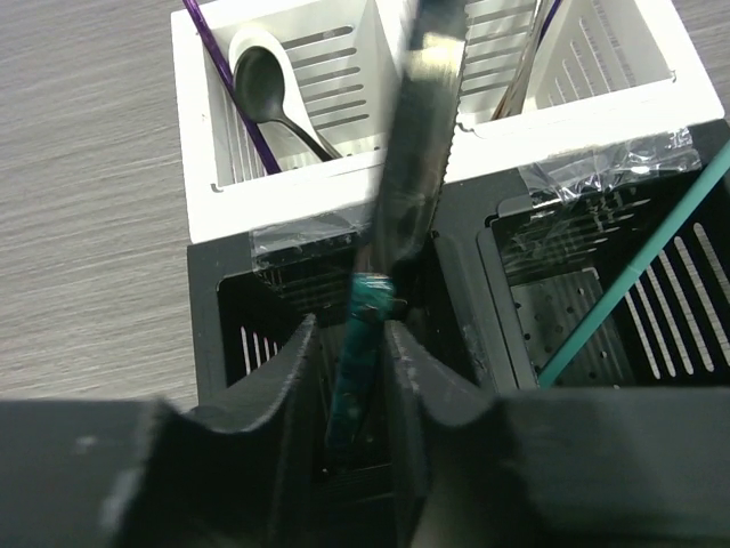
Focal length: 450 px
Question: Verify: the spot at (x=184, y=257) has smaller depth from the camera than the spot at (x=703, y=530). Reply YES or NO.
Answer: NO

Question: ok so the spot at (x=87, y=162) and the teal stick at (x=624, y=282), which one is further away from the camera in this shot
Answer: the spot at (x=87, y=162)

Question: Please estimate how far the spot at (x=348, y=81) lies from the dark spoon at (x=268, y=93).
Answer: 4.2 centimeters

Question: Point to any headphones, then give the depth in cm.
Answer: I'd need a view that shows the headphones, and this one doesn't.

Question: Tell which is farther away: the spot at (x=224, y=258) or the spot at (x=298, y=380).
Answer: the spot at (x=224, y=258)

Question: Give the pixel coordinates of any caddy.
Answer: (x=332, y=188)

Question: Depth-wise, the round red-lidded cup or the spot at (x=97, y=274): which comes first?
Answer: I don't see a round red-lidded cup.

